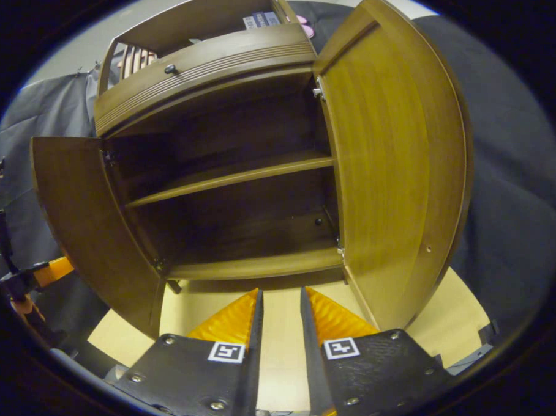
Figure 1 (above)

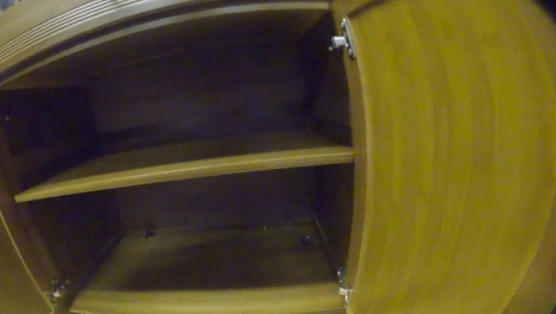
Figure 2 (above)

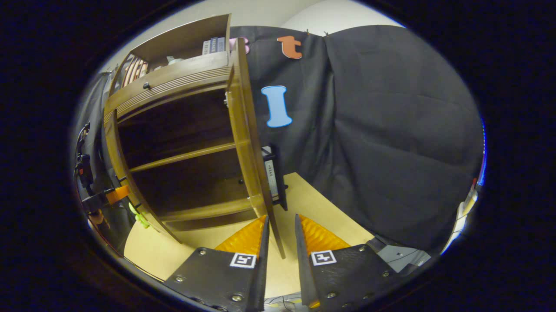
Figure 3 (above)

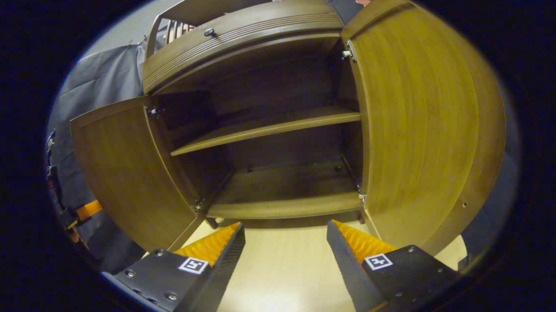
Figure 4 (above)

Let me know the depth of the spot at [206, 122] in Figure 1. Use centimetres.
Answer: 30.7 centimetres
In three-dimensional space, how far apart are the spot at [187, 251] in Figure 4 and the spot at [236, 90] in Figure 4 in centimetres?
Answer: 32.6 centimetres
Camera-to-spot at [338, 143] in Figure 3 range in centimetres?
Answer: 108.7 centimetres
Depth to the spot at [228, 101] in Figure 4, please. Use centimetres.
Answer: 31.4 centimetres
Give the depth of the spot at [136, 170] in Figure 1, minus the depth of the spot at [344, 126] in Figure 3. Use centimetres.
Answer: -73.6 centimetres
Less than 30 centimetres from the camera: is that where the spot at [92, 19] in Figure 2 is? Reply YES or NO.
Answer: YES
